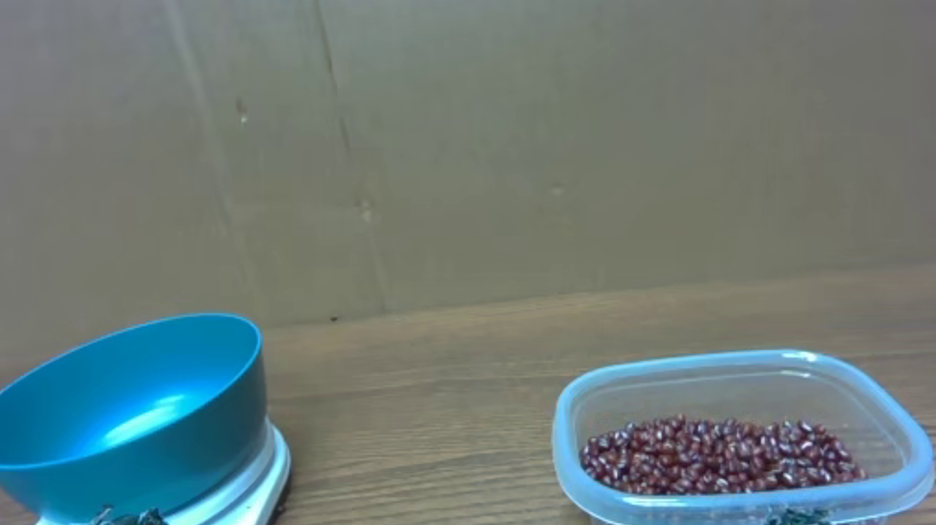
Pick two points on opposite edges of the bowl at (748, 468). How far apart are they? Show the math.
Actual size ≈ 15.2 cm
Edge pixels: (564, 490), (930, 447)
Size in pixels = √((930 − 564)² + (490 − 447)²) = 369 px
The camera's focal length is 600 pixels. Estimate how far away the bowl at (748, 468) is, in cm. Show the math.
Depth = focal length × actual size ÷ size in pixels = 600 × 15.2 ÷ 369 = 24.7 cm
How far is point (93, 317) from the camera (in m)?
0.69
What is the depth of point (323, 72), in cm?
55.2
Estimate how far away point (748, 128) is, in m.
0.54
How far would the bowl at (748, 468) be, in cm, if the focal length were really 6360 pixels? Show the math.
Depth = focal length × actual size ÷ size in pixels = 6360 × 15.2 ÷ 369 = 262.0 cm
